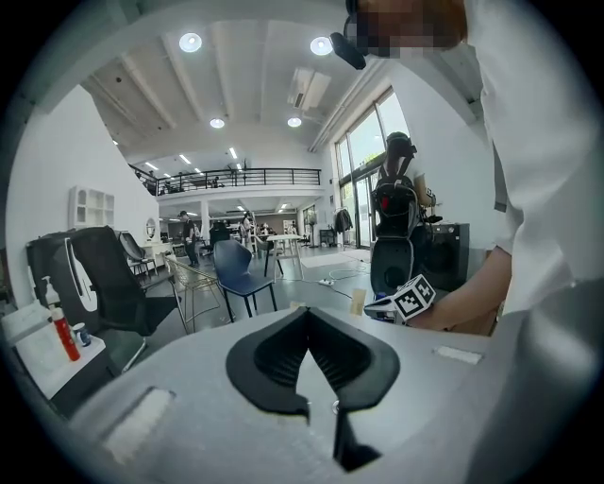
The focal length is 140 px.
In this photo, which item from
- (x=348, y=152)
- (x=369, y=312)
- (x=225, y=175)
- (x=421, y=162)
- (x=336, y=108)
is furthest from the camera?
(x=225, y=175)

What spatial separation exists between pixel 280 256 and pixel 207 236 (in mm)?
4349

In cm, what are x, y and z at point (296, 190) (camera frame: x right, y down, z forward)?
(-29.5, -202.1, 593.6)

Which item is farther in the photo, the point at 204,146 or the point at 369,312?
the point at 204,146

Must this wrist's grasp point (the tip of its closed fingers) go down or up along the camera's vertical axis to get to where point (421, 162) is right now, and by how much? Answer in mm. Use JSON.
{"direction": "up", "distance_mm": 1462}

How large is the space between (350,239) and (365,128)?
154.32 inches

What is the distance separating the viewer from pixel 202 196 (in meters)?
4.894

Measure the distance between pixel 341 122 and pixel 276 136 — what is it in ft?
9.670

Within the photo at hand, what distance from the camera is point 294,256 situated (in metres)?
2.360

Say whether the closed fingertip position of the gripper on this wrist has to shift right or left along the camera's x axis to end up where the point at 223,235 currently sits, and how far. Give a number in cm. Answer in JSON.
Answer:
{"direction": "left", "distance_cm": 169.8}

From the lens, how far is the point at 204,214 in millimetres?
4969

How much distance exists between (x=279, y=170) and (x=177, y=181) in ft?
15.234

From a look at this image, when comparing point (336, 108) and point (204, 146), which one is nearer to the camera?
point (336, 108)

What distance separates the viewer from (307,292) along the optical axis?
190.9 centimetres

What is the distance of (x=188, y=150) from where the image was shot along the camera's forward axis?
15.621ft

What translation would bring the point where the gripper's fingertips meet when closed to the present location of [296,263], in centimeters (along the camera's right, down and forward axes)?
(-18.1, 60.5, 344.3)

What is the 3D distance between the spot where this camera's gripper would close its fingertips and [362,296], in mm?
459

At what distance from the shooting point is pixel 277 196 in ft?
19.149

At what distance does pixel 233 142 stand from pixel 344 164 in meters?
4.882

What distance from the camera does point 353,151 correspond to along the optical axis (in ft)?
14.722

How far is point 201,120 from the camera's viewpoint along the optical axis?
3986 mm

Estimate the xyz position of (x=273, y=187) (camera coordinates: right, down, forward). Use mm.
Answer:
(-1262, -2062, 5637)

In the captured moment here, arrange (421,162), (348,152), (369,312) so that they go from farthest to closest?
(348,152)
(421,162)
(369,312)

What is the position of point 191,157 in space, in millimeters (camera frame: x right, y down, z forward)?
(-5317, -3780, 5134)

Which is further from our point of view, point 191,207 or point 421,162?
point 191,207

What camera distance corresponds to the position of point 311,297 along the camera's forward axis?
1.762m

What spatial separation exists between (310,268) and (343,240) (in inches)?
115.18
